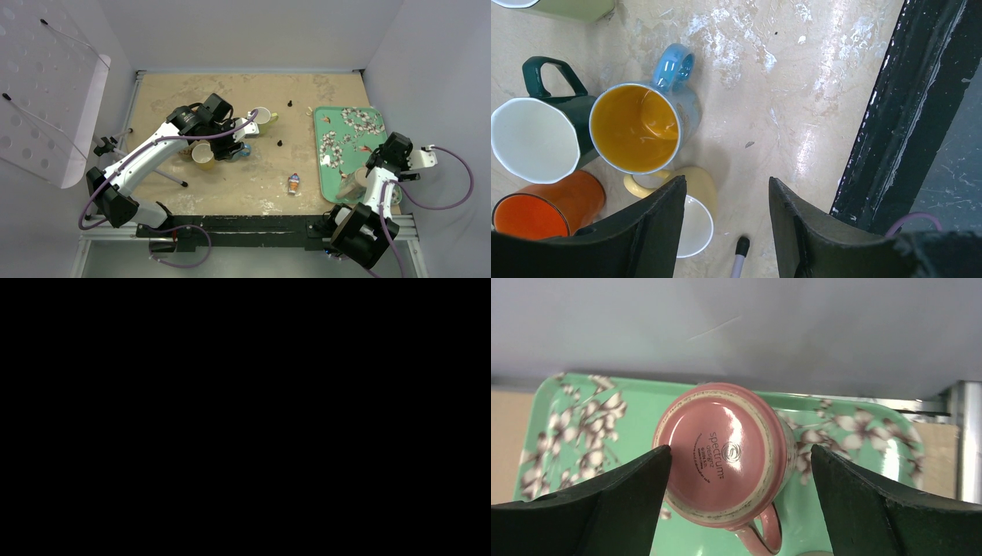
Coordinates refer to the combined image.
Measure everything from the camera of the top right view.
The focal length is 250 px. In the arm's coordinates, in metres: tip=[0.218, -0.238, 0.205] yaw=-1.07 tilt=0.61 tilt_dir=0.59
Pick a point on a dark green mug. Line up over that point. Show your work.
Dark green mug: at (535, 139)
Going straight down, the gripper lands at: (741, 125)
Offset right in the picture ≈ -0.194 m
Offset up in the picture ≈ 0.002 m
Picture right, in the arm's axes = (cos(yaw), sin(yaw)) = (cos(-1.07), sin(-1.07)) = (0.480, -0.877)
Picture up, in the arm's axes = (-sin(yaw), cos(yaw)) = (0.877, 0.480)
Move = offset right × picture right + offset up × picture up = -0.194 × (0.480, -0.877) + 0.002 × (0.877, 0.480) = (-0.091, 0.171) m
Goal = tip + move = (0.218, -0.238) + (-0.091, 0.171) = (0.127, -0.067) m
Distance to move = √((-0.091)² + 0.171²) = 0.194 m
Lined up before moving (within 0.02 m)? 0.194 ≥ 0.02, so no
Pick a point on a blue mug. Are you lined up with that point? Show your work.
Blue mug: at (636, 127)
Going straight down, the gripper lands at: (741, 125)
Offset right in the picture ≈ -0.124 m
Offset up in the picture ≈ 0.003 m
Picture right, in the arm's axes = (cos(yaw), sin(yaw)) = (cos(-1.07), sin(-1.07)) = (0.480, -0.877)
Picture up, in the arm's axes = (-sin(yaw), cos(yaw)) = (0.877, 0.480)
Move = offset right × picture right + offset up × picture up = -0.124 × (0.480, -0.877) + 0.003 × (0.877, 0.480) = (-0.057, 0.110) m
Goal = tip + move = (0.218, -0.238) + (-0.057, 0.110) = (0.161, -0.128) m
Distance to move = √((-0.057)² + 0.110²) = 0.124 m
Lined up (within 0.02 m)? 0.124 ≥ 0.02, so no
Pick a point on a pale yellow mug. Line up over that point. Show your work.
Pale yellow mug: at (697, 220)
Going straight down, the gripper lands at: (741, 125)
Offset right in the picture ≈ -0.053 m
Offset up in the picture ≈ -0.114 m
Picture right, in the arm's axes = (cos(yaw), sin(yaw)) = (cos(-1.07), sin(-1.07)) = (0.480, -0.877)
Picture up, in the arm's axes = (-sin(yaw), cos(yaw)) = (0.877, 0.480)
Move = offset right × picture right + offset up × picture up = -0.053 × (0.480, -0.877) + (-0.114) × (0.877, 0.480) = (-0.125, -0.008) m
Goal = tip + move = (0.218, -0.238) + (-0.125, -0.008) = (0.093, -0.246) m
Distance to move = √((-0.125)² + (-0.008)²) = 0.125 m
Lined up before moving (within 0.02 m)? 0.125 ≥ 0.02, so no
